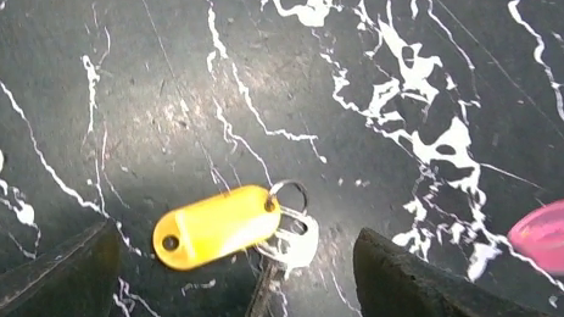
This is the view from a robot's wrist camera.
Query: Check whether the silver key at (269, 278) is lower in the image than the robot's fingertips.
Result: Yes.
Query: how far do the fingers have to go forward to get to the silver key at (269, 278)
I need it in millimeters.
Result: Approximately 8 mm.
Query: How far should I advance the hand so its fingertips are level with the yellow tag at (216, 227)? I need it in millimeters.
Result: Approximately 17 mm.
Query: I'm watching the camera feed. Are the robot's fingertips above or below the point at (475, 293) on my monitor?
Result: Above.
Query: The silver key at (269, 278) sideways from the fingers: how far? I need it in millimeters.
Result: 13 mm right.
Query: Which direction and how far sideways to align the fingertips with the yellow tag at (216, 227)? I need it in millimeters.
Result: 7 mm left.
